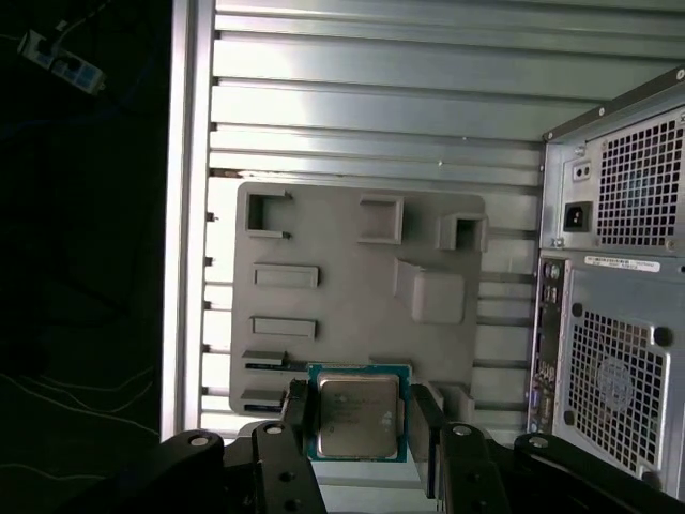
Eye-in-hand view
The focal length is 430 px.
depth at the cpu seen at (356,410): 0.155 metres
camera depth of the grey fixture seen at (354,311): 0.377 metres
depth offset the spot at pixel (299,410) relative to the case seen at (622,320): -0.129 metres
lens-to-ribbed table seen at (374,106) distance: 0.373 metres
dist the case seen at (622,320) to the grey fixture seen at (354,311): 0.200 metres
